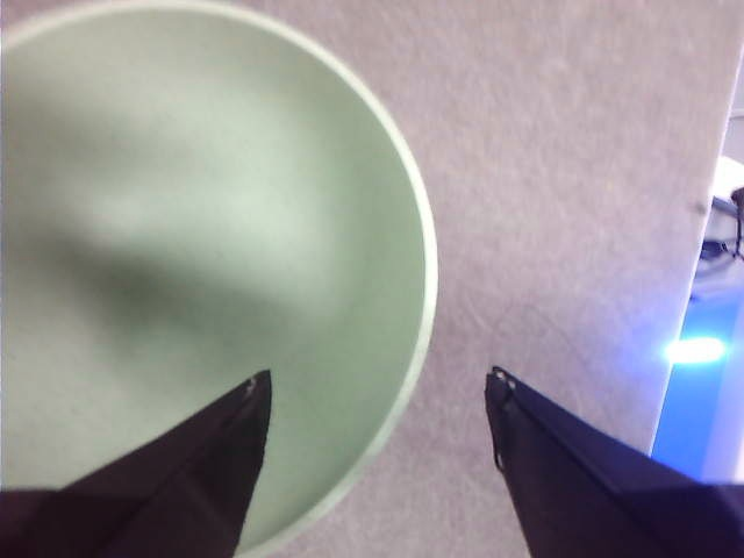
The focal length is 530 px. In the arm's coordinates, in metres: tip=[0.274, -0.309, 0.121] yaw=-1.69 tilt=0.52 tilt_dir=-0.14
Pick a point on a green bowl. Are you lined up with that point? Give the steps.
Green bowl: pixel (217, 215)
Spot straight below the gripper: (379, 384)
Gap right in the picture: about -0.067 m
Gap up in the picture: about 0.068 m
Picture right, in the arm's axes = (cos(yaw), sin(yaw)) = (cos(-1.69), sin(-1.69)) = (-0.119, -0.993)
Picture up, in the arm's axes = (-sin(yaw), cos(yaw)) = (0.993, -0.119)
Move = gap right * picture right + gap up * picture up = -0.067 * (-0.119, -0.993) + 0.068 * (0.993, -0.119) = (0.075, 0.058) m
Target = tip + move = (0.274, -0.309) + (0.075, 0.058) = (0.349, -0.251) m
Distance to move = sqrt(0.075^2 + 0.058^2) = 0.095 m
Lined up (within 0.02 m)? 0.095 >= 0.02, so no
